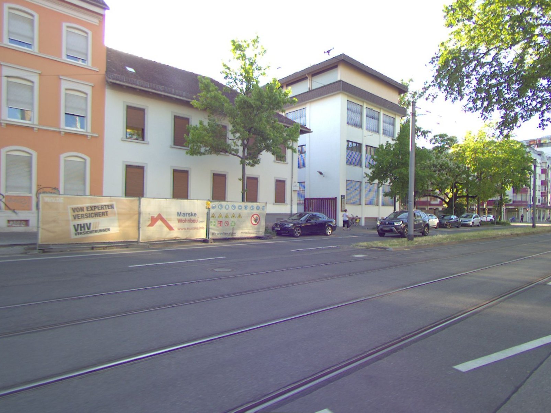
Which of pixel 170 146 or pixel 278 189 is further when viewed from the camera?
pixel 278 189

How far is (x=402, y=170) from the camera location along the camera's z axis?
28.7 meters

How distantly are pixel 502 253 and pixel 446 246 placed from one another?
2214 mm

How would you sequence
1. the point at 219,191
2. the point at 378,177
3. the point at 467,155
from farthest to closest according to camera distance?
the point at 467,155, the point at 378,177, the point at 219,191

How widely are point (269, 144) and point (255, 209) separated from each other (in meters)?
3.43

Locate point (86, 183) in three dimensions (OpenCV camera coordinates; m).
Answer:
(-9.99, -1.18, 17.96)

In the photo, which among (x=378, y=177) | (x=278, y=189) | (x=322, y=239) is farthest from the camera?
(x=378, y=177)

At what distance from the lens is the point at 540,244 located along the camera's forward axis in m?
15.6

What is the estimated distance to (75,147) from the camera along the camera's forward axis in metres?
17.6

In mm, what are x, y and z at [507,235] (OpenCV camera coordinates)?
(14487, 1747, 21083)

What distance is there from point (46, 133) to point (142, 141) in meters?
4.69

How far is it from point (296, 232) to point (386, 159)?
13.9 metres

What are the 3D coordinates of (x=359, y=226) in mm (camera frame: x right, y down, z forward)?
(7029, 1653, 28450)

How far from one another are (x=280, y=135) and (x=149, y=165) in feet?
26.2

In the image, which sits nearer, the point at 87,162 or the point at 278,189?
the point at 87,162

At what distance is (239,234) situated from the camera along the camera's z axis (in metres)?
17.8

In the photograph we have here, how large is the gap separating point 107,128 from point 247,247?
1140 cm

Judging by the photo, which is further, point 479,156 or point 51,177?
point 479,156

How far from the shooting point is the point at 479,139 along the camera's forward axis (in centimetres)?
4459

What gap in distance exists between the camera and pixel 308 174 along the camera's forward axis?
1366 inches

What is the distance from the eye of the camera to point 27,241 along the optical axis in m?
13.3

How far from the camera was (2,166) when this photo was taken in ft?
51.8

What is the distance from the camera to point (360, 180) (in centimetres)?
3446
